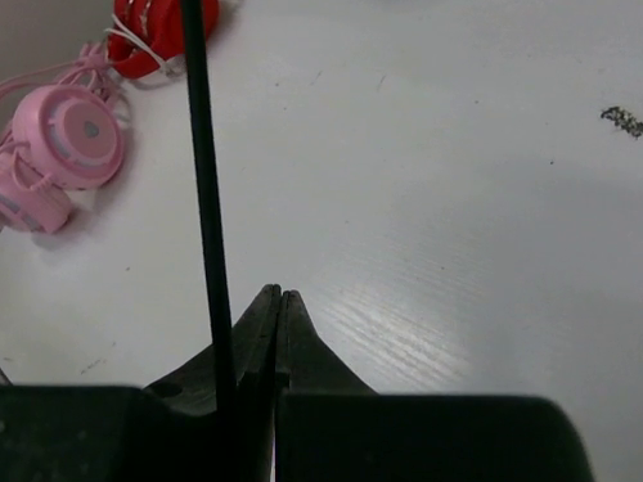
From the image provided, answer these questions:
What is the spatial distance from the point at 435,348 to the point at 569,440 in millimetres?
273

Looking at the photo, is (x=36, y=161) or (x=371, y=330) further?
(x=36, y=161)

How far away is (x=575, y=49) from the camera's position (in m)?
0.340

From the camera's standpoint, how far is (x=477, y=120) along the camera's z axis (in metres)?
0.350

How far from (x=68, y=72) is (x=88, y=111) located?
0.378ft

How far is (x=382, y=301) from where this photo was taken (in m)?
0.324

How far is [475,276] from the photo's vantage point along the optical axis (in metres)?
0.304

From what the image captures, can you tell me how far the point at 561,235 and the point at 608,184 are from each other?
40mm

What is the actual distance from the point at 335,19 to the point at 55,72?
0.398m

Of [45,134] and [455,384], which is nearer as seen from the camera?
[455,384]

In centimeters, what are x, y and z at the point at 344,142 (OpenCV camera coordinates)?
(1.7, -7.7, 39.4)

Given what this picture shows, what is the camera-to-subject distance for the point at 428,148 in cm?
35.8

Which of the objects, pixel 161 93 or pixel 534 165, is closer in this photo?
pixel 534 165

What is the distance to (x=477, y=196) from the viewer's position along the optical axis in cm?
32.6

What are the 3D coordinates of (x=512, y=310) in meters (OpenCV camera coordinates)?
(0.107, 0.039, 0.287)

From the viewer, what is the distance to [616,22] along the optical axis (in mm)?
335

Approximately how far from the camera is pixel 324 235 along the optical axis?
0.365 meters

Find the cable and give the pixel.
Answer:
(198,126)
